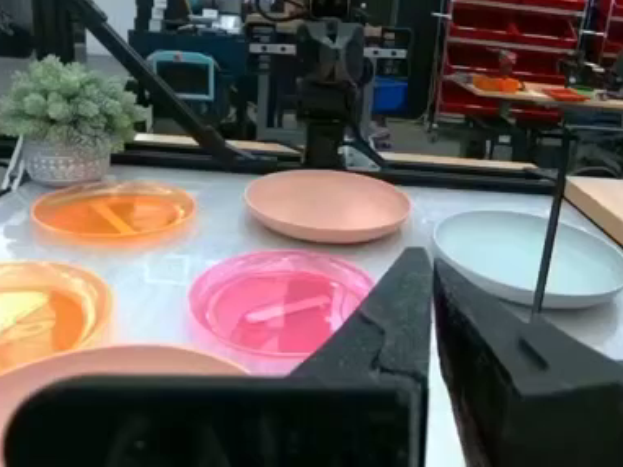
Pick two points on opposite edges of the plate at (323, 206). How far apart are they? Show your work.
True size ≈ 18.4 cm
Opposite edges: (248, 206), (410, 206)
Apparent size = 410 − 248 = 162 px
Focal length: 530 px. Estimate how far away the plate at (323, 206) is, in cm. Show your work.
Distance = focal length × true size ÷ apparent size = 530 × 18.4 ÷ 162 = 60.2 cm
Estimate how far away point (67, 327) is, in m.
0.376
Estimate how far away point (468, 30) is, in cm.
440.0
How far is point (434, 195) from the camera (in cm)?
74.9
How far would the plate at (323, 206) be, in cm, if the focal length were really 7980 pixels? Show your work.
Distance = focal length × true size ÷ apparent size = 7980 × 18.4 ÷ 162 = 906.4 cm
